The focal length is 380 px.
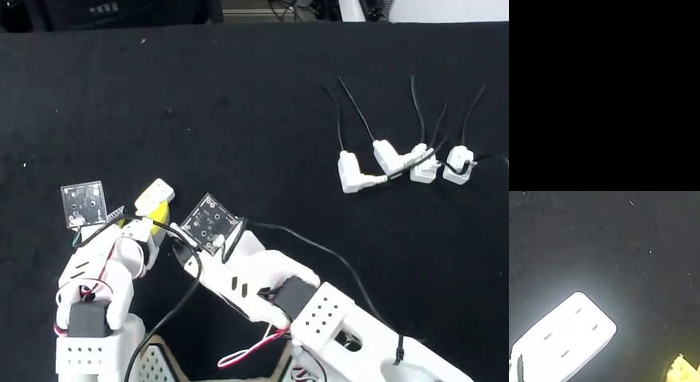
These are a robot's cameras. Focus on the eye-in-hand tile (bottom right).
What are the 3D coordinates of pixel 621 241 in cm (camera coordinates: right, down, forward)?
(1.1, -2.9, 25.4)

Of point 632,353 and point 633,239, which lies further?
point 633,239

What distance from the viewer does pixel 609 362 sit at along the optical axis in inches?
8.07

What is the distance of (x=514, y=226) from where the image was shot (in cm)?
23.8

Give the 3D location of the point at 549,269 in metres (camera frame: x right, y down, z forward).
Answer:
(-0.033, -0.010, 0.228)

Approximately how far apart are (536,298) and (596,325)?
0.046 meters

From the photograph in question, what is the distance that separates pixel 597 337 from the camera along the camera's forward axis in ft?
0.605

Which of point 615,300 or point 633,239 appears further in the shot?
point 633,239

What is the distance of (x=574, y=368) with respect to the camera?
175 millimetres

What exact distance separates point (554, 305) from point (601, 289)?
32mm

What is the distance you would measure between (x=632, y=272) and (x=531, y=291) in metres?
0.065

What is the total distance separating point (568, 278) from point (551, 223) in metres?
0.043

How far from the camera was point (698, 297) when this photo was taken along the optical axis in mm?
245

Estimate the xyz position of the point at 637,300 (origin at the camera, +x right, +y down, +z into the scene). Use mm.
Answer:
(20, 8, 232)

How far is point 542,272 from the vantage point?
225 millimetres

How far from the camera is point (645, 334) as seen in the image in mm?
220

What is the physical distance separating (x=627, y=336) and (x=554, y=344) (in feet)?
0.173

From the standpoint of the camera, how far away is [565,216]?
0.254 m

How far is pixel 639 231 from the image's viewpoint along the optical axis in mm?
263

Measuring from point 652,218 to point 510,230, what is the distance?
0.098 metres
